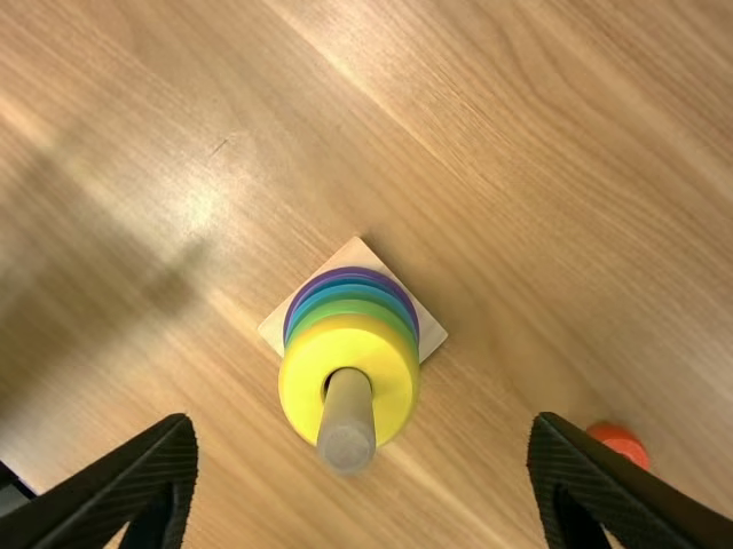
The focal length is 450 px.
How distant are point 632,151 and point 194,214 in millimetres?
284

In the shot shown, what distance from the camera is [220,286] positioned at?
287mm

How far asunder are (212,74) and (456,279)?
203 mm

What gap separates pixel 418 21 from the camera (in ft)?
0.912

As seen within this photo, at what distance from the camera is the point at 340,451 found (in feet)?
0.341

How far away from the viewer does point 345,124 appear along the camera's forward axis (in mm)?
282

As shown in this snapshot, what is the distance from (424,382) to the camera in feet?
0.951

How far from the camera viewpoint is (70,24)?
0.914 feet

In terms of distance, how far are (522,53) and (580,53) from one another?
36 mm

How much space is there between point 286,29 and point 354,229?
13.4cm

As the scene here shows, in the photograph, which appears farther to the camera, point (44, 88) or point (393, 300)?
point (44, 88)

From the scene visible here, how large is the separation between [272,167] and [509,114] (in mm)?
154

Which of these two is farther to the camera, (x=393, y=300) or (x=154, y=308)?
(x=154, y=308)

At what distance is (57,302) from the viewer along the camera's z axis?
0.943 feet

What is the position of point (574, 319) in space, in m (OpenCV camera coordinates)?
(0.140, 0.028, 0.288)

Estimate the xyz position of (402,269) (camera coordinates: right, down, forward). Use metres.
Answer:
(0.028, -0.005, 0.286)

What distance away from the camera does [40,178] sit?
0.284m

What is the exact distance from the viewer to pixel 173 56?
0.280 m

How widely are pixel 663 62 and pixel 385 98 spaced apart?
0.583 ft

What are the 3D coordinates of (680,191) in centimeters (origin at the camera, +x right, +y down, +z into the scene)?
(20.7, -5.5, 28.3)

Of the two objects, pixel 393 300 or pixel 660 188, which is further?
pixel 660 188
